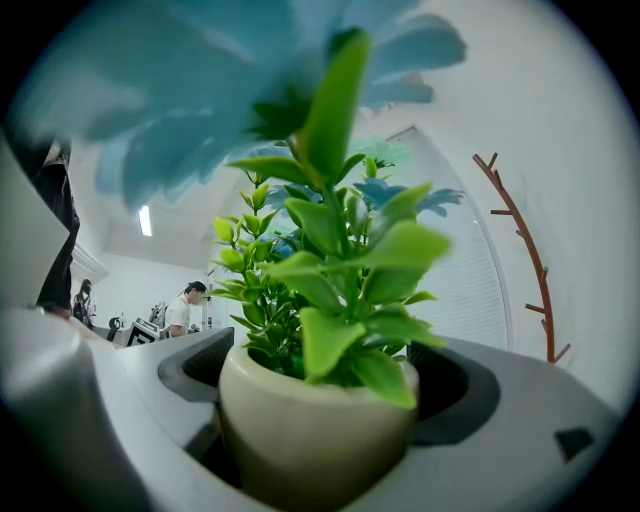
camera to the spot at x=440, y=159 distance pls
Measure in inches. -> 22.8in
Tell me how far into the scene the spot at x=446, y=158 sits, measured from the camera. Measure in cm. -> 55.1cm
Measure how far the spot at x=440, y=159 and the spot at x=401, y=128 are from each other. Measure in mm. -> 345mm
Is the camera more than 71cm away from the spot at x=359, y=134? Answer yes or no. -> yes
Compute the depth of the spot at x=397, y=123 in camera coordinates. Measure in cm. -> 72.5cm
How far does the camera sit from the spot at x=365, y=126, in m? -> 0.890m
